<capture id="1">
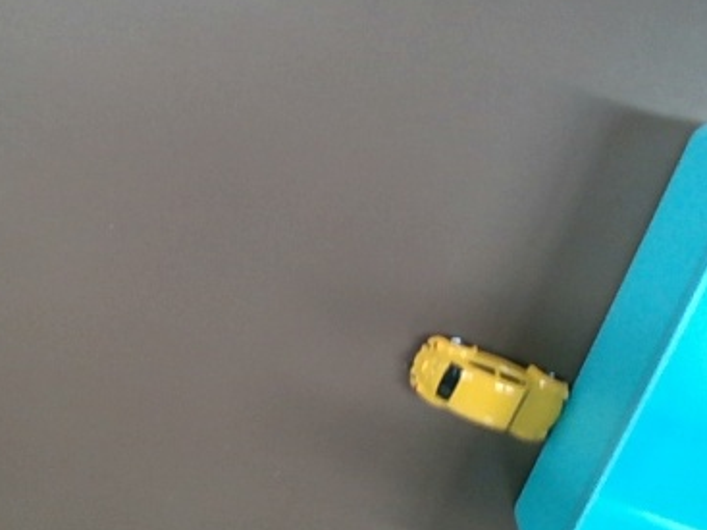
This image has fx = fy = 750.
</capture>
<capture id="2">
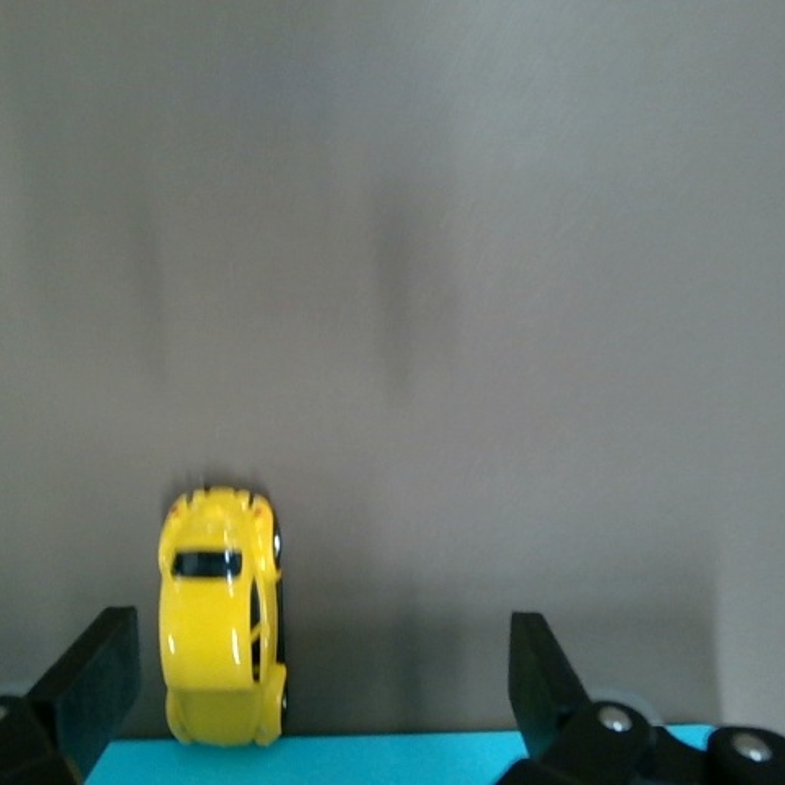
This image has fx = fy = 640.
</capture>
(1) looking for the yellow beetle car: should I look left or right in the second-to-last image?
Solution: Right.
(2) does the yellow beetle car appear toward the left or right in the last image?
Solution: Left.
